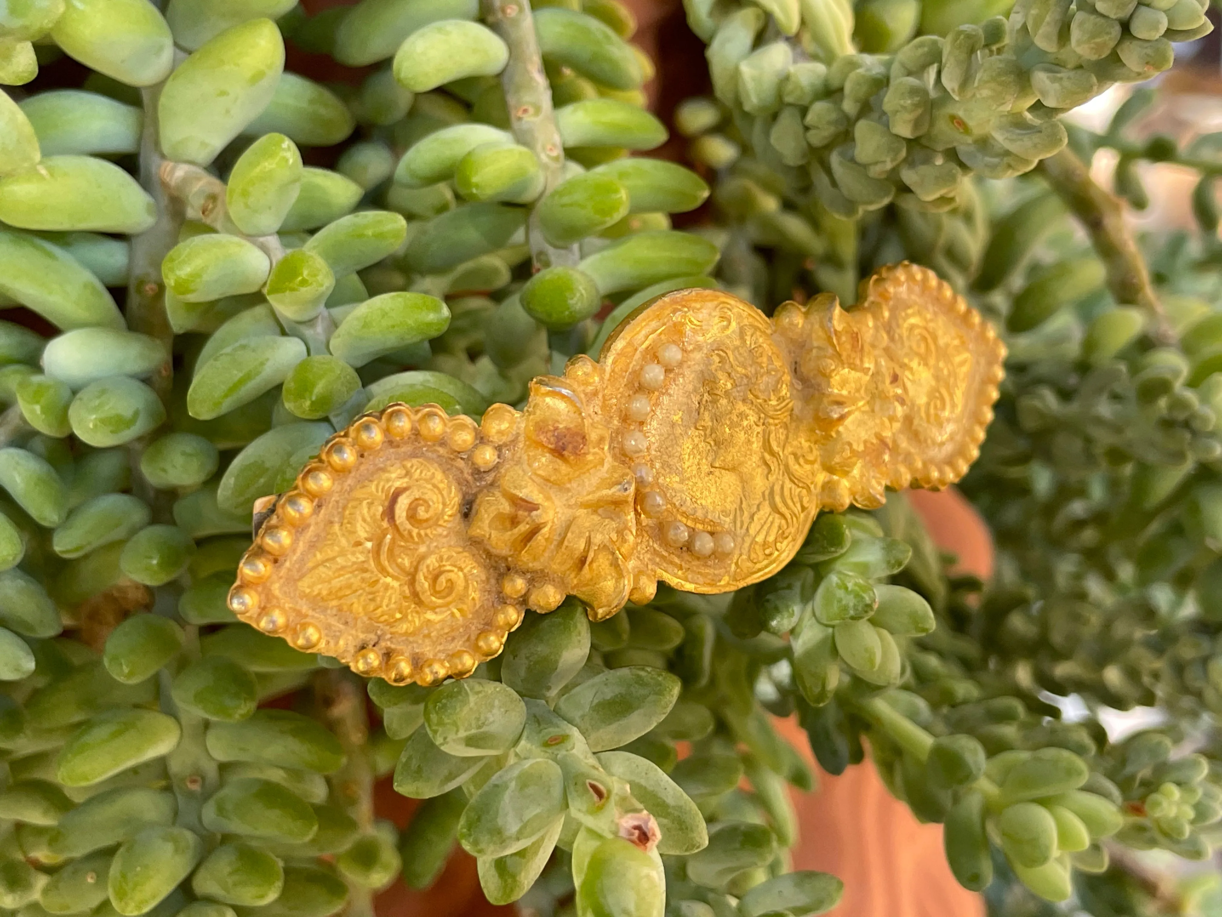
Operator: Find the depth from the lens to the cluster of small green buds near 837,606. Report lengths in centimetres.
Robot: I'd say 15.8 cm.
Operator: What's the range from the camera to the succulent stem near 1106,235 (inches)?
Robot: 8.0 in or so.
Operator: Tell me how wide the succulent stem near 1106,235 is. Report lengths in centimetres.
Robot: Somewhere near 0.6 cm.
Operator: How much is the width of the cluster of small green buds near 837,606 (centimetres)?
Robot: Around 2.3 cm across.
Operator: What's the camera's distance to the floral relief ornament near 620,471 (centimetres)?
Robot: Roughly 15.2 cm from the viewpoint.
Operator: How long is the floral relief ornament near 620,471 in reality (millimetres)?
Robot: About 94 mm.
